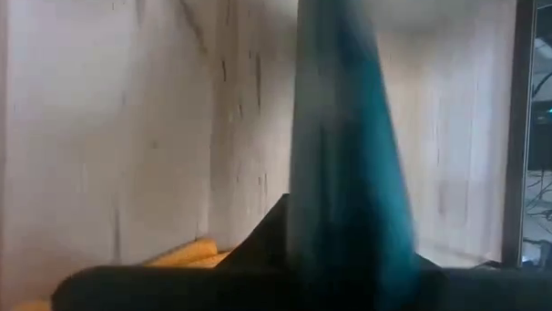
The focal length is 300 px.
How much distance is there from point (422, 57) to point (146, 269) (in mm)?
314

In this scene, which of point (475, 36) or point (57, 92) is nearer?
point (57, 92)

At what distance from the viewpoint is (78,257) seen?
12.9 cm

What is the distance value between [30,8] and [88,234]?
9.5 cm

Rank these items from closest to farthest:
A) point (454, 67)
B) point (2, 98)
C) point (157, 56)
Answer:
point (2, 98), point (157, 56), point (454, 67)

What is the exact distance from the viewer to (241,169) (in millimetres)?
172

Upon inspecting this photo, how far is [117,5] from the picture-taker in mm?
131

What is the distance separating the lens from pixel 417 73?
28.0cm

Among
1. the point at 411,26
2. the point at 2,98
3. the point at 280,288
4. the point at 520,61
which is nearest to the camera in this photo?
the point at 280,288

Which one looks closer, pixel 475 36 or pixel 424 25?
pixel 424 25

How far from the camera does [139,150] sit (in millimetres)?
140

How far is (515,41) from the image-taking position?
41.4cm

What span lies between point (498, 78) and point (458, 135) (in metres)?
0.13

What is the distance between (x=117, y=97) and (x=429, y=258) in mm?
328

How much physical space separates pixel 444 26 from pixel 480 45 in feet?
0.30

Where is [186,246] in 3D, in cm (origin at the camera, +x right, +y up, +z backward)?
(-4.7, -4.8, -15.5)

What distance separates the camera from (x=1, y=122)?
0.11m

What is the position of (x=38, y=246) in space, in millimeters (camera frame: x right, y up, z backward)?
(-98, -38, -120)

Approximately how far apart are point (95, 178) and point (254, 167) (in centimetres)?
8.2

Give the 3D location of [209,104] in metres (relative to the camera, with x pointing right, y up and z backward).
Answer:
(-0.036, 0.027, -0.159)

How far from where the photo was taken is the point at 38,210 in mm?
120

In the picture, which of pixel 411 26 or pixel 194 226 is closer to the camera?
pixel 194 226

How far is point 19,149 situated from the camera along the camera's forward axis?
115mm
